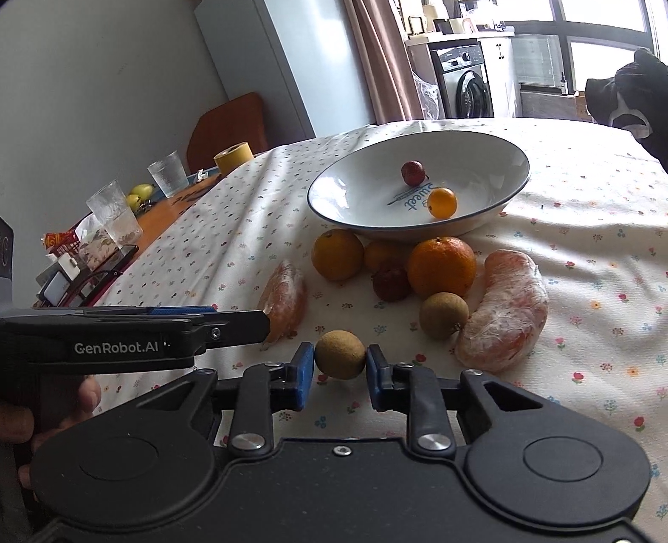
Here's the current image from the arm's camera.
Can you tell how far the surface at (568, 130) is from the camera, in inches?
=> 13.3 inches
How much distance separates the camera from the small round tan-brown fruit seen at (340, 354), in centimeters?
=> 13.3 centimeters
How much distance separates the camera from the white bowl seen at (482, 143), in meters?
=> 0.284 meters
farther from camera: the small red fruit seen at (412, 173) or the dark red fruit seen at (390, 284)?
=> the small red fruit
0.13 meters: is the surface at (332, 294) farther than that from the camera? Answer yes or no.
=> yes
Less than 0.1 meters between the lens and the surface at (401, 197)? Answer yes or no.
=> no
